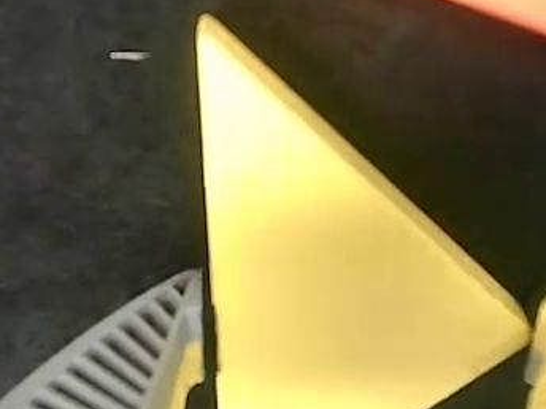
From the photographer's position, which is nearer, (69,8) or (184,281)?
(69,8)

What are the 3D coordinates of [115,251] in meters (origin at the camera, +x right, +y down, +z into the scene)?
(-0.024, 0.007, 0.110)

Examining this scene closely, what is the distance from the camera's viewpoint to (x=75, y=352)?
0.10 metres

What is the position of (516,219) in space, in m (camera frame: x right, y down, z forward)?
(0.035, 0.002, 0.106)

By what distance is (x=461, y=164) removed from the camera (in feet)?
0.33

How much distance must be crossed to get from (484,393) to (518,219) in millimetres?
35

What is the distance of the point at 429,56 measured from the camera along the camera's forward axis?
0.305 ft

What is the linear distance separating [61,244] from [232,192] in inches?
1.17

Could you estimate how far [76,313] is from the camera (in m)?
0.12

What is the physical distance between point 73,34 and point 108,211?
1.06 inches

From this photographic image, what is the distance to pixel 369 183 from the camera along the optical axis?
0.10m

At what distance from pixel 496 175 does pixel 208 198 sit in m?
0.04

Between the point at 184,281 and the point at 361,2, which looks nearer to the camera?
the point at 361,2

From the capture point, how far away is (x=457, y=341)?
0.11 metres

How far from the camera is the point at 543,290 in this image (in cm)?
11.2

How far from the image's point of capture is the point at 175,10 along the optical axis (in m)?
0.09
